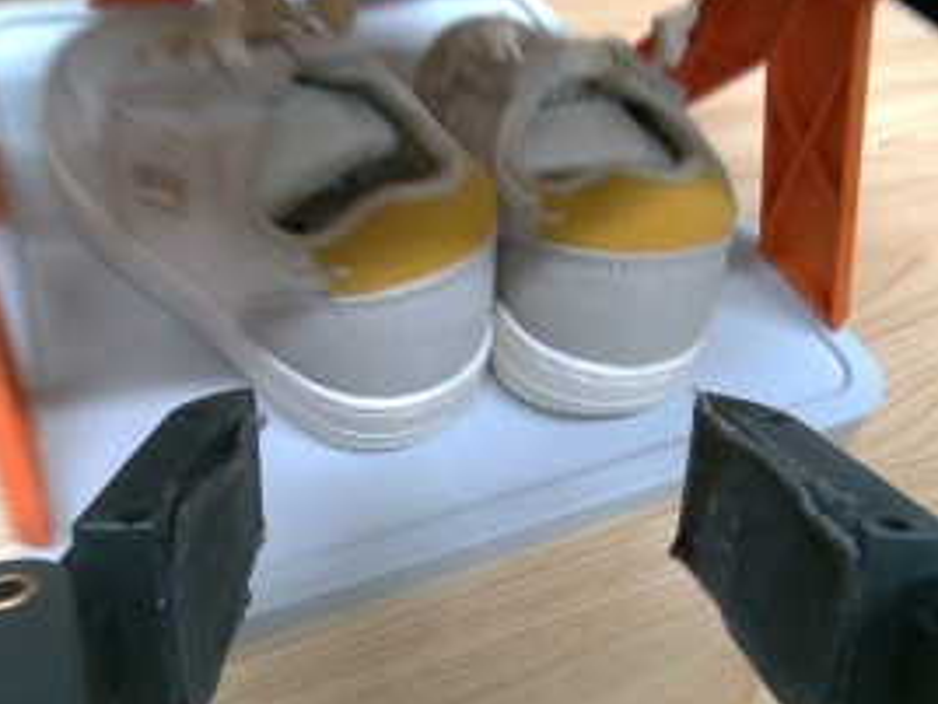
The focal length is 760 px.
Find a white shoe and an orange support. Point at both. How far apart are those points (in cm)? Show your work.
White shoe: pixel (271, 190), depth ≈ 16.5 cm
Orange support: pixel (789, 26), depth ≈ 22.8 cm
Offset across the image ≈ 16.1 cm
Depth offset = 22.8 - 16.5 = 6.3 cm
Distance = sqrt(offset across the image^2 + depth offset^2) = sqrt(16.1^2 + 6.3^2) = 17.3 cm
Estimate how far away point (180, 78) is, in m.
0.178
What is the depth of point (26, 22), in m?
0.286
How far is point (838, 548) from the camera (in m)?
0.073
